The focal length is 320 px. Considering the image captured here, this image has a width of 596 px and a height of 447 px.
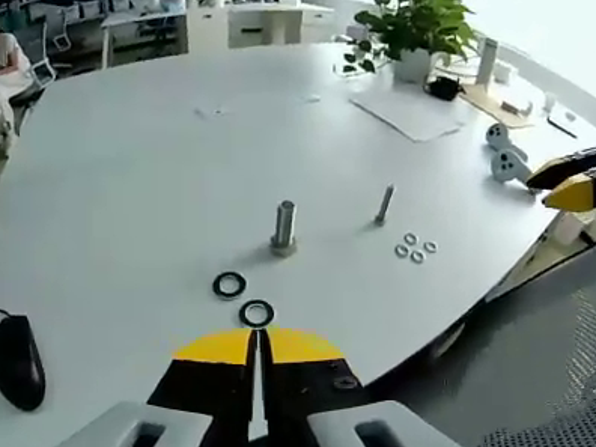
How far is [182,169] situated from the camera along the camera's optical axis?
48.6 centimetres

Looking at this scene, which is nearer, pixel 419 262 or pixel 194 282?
pixel 194 282

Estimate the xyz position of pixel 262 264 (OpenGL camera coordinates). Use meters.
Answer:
(-0.040, -0.047, -0.367)

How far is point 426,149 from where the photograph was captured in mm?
612

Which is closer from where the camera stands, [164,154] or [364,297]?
[364,297]

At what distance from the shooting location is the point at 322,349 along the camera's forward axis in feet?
0.31

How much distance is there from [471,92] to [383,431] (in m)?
1.23

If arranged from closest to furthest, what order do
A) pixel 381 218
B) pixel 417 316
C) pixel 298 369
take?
pixel 298 369 → pixel 417 316 → pixel 381 218

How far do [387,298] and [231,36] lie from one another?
16.727 ft

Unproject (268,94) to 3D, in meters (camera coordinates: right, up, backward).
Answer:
(-0.068, 0.323, -0.750)

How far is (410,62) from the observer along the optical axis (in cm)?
92.5

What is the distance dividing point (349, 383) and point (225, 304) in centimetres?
26.5

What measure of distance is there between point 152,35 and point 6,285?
442.1cm

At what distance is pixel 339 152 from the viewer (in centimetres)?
56.7

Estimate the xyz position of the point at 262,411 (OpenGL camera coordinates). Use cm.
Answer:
(-2.5, -16.6, -24.5)

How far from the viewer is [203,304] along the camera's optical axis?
318mm

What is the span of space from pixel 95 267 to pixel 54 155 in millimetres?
337

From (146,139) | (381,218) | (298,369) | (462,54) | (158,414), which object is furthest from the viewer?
(462,54)

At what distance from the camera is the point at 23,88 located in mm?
1613

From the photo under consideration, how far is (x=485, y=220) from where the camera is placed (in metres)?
0.46

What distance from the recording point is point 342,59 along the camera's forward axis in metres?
1.09

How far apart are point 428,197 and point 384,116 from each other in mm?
303

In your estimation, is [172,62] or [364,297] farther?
[172,62]
